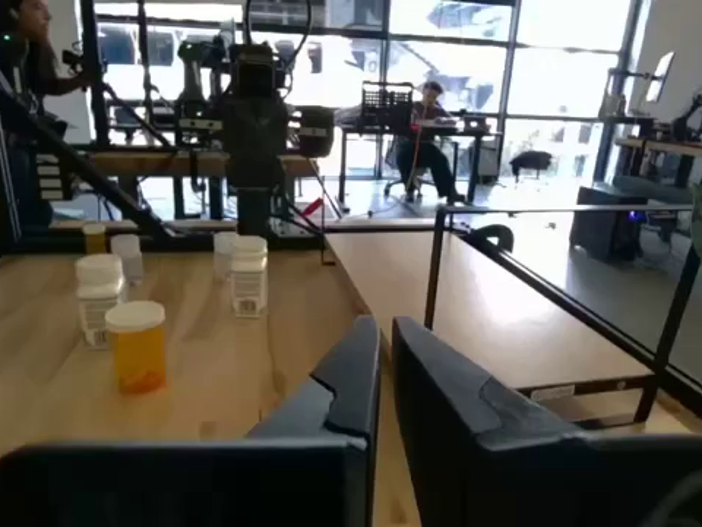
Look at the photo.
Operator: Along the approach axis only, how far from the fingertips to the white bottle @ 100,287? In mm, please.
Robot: about 309 millimetres
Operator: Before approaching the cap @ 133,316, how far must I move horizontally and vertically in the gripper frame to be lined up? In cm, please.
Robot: left 18.6 centimetres, down 11.8 centimetres
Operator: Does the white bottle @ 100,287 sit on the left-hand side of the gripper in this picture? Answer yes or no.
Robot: yes
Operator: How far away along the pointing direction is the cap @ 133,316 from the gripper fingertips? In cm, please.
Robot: about 24.6 centimetres
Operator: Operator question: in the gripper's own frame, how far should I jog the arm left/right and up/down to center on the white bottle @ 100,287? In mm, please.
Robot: left 245 millimetres, down 120 millimetres
